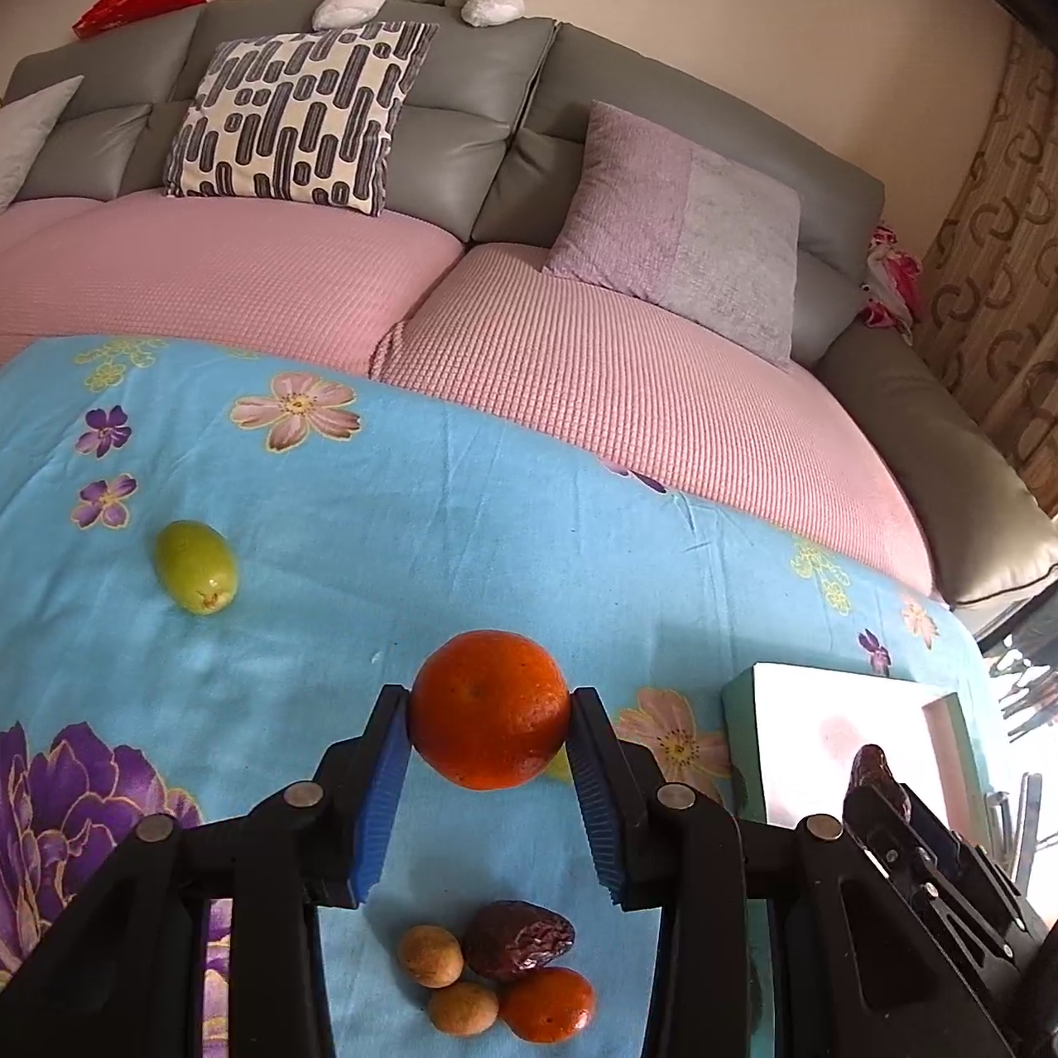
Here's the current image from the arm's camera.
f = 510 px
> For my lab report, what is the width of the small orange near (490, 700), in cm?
3.6
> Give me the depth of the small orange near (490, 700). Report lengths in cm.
10.6
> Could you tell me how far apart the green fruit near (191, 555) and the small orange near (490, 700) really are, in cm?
17.4
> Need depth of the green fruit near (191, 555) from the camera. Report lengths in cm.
20.8
